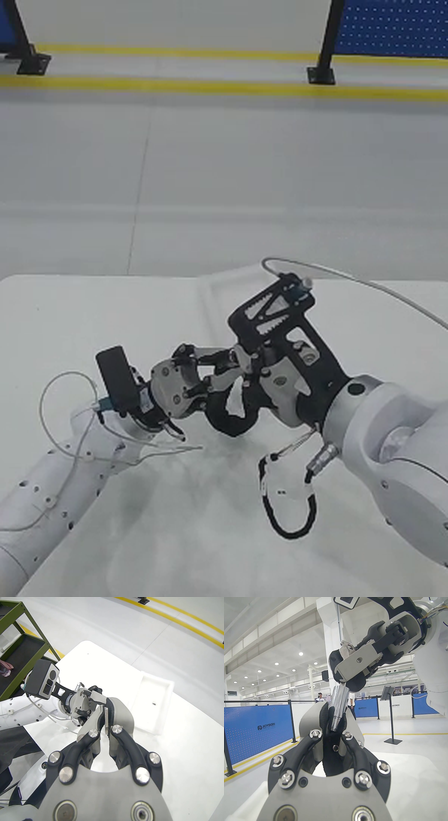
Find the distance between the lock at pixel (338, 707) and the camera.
Approx. 0.11m.
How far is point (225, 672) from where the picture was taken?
Approx. 4.86m.
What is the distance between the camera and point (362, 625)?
Approx. 4.08m.
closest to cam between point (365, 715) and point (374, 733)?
Point (374, 733).
